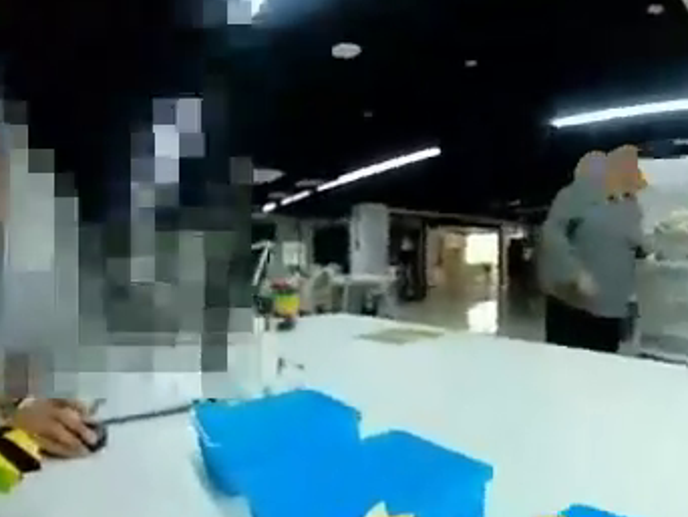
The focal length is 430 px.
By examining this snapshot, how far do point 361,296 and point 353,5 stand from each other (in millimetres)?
3280

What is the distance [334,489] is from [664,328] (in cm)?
215.1

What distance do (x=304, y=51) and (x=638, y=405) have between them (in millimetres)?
3316

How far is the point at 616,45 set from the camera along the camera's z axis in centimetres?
222.4

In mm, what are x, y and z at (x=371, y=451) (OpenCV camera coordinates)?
(18, 169, 347)

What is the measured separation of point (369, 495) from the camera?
26.9 centimetres

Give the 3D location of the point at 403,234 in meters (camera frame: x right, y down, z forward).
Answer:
(0.664, -0.273, 4.771)

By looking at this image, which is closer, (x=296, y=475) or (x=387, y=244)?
(x=296, y=475)

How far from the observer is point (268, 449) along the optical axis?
37.2cm

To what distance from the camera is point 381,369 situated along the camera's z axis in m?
0.825

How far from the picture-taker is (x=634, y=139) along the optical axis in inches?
147.74

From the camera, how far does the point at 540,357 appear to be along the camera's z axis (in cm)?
84.2

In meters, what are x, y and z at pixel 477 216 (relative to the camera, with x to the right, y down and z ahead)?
(1.424, -0.476, 4.419)

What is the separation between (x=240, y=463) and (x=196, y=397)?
307mm

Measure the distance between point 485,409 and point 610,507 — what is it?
29.3 centimetres

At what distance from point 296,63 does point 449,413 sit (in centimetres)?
336.4

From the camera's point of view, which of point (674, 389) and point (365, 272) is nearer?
point (674, 389)

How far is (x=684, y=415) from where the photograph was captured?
41.2 centimetres

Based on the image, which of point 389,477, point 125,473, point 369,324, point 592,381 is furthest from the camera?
point 369,324

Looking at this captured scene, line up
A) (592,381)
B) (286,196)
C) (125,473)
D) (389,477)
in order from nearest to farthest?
(389,477) < (125,473) < (592,381) < (286,196)

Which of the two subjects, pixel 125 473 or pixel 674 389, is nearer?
pixel 125 473

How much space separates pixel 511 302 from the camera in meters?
4.215

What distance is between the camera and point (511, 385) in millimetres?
650
